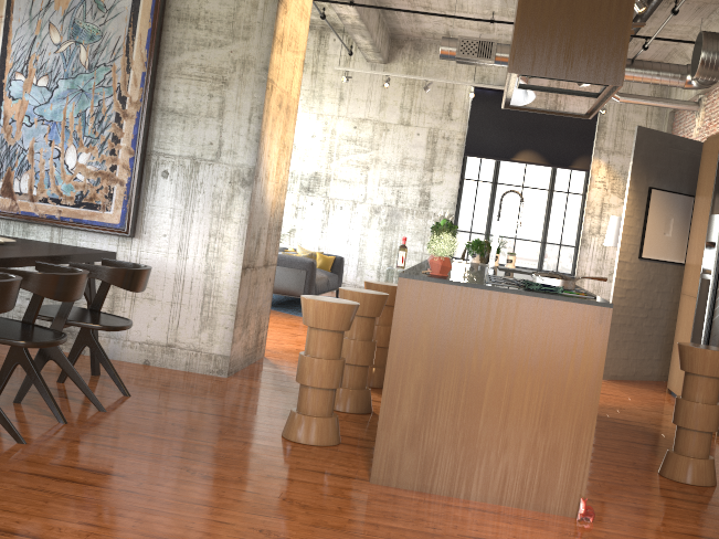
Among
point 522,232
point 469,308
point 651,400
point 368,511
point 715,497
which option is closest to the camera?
point 368,511

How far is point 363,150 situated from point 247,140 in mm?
11199

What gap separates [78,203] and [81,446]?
343cm

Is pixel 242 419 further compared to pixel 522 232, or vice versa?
pixel 522 232

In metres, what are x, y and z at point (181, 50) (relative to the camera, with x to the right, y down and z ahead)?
(-1.56, -1.92, 8.55)

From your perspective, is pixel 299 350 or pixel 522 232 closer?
pixel 299 350

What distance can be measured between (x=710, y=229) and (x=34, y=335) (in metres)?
7.12

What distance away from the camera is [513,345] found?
5.69m

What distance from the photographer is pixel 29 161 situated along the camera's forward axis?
8688 millimetres

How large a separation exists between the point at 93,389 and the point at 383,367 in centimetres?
289

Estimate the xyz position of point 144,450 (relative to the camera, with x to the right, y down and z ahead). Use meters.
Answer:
(-1.28, 1.08, 5.86)

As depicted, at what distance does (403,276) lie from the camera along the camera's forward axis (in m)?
5.75

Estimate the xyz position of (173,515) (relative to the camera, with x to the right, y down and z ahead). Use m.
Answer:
(-0.90, 1.19, 4.76)

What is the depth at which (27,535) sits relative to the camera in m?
4.24

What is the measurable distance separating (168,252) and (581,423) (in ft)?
14.2

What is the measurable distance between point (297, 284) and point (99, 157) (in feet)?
20.8

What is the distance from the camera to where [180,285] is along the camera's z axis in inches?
340

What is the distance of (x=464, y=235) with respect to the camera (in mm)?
19517

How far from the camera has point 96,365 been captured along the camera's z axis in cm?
789

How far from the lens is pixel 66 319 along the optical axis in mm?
6614

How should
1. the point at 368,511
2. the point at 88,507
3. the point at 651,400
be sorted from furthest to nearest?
the point at 651,400
the point at 368,511
the point at 88,507

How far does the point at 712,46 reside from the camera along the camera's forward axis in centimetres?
1285

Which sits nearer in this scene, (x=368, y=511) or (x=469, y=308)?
(x=368, y=511)
